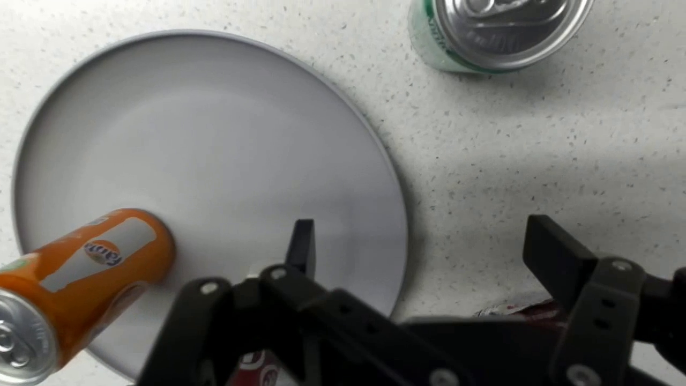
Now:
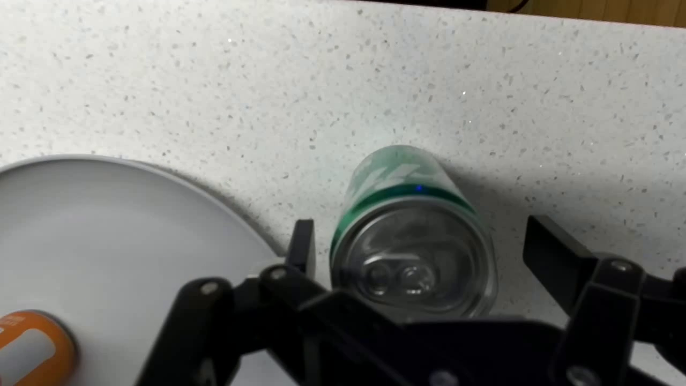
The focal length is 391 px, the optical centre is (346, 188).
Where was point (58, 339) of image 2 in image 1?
[158, 232]
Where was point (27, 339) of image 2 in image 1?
[135, 229]
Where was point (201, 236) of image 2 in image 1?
[276, 108]
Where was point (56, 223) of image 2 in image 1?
[140, 122]
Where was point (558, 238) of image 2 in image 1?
on the gripper
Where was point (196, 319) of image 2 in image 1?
on the gripper
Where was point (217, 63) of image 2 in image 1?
out of view
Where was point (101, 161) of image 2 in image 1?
[175, 43]
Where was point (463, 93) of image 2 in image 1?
out of view
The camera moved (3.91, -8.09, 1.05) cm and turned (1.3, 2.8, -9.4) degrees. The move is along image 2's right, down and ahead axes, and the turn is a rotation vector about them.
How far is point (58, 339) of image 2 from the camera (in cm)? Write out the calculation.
Same point in image 1: (158, 232)
Lens distortion: small
Corrected for the turn = (158, 232) rotated by (-1.3, -2.8, 9.4) degrees = (128, 208)
Shift in y = 208 - 339 = -131 px
Pixels from centre = 208 - 188 = 20 px
Depth = (focal length * move down - pixels from centre * move ahead) / shift = (391 * (-8.09) - 20 * 1.05) / (-131) = (-3163.19 - 21) / (-131) = -3184.19 / (-131) = 24.3 cm
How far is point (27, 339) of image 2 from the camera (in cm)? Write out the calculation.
Same point in image 1: (135, 229)
Lens distortion: small
Corrected for the turn = (135, 229) rotated by (-1.3, -2.8, 9.4) degrees = (105, 202)
Shift in y = 202 - 339 = -137 px
Pixels from centre = 202 - 188 = 14 px
Depth = (focal length * move down - pixels from centre * move ahead) / shift = (391 * (-8.09) - 14 * 1.05) / (-137) = (-3163.19 - 14.7) / (-137) = -3177.89 / (-137) = 23.2 cm
